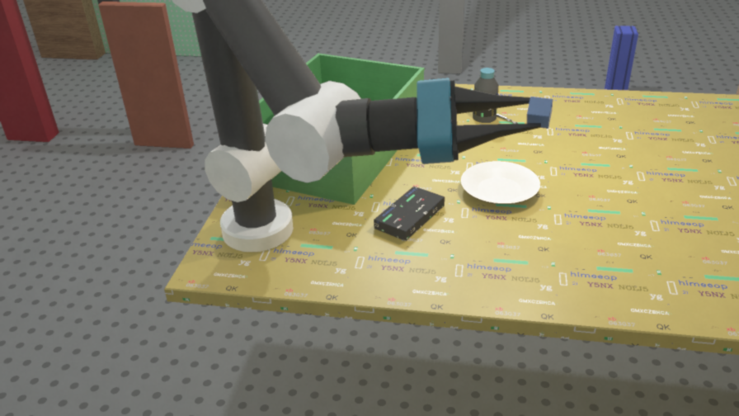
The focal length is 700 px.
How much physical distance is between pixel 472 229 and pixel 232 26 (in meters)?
0.550

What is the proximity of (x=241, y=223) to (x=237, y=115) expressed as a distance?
8.15 inches

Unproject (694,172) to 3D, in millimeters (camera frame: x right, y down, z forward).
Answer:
(632, -68, 1356)

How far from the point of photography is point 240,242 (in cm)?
118.3

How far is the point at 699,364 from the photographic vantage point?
174.1 centimetres

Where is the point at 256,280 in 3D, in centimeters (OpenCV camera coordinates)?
(-18.5, 11.8, 113.5)

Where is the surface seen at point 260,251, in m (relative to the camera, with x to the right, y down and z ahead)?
(-0.187, 0.074, 1.192)

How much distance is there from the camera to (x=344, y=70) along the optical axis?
160.0 centimetres

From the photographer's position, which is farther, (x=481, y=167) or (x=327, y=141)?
(x=481, y=167)

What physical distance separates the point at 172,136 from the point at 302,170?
1976 mm

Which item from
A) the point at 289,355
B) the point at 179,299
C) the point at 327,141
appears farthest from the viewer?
the point at 289,355

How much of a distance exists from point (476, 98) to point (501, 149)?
0.603m

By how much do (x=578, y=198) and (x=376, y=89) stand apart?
53.9 centimetres

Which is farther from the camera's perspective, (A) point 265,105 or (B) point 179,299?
(A) point 265,105

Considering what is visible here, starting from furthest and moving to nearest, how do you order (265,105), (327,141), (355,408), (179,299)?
(355,408)
(265,105)
(179,299)
(327,141)

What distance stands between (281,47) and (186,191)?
1673mm

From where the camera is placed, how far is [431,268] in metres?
1.144

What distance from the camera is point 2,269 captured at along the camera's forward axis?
215.5cm

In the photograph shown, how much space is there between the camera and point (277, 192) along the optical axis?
1349 millimetres

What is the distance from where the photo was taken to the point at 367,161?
4.335 feet

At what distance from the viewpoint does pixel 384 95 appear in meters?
1.592

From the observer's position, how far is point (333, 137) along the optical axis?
0.853 meters
